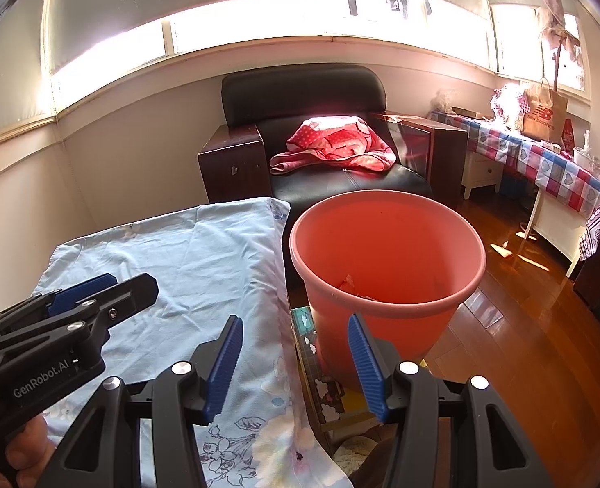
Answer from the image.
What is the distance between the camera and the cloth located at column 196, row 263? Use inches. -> approximately 12.8 in
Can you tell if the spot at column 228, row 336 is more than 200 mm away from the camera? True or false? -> false
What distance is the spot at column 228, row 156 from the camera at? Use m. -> approximately 0.622 m
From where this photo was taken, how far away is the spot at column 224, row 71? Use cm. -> approximately 99.6 cm
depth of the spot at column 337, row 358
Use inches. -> approximately 11.8 in
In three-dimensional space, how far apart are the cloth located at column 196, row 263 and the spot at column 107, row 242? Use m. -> approximately 0.259 m
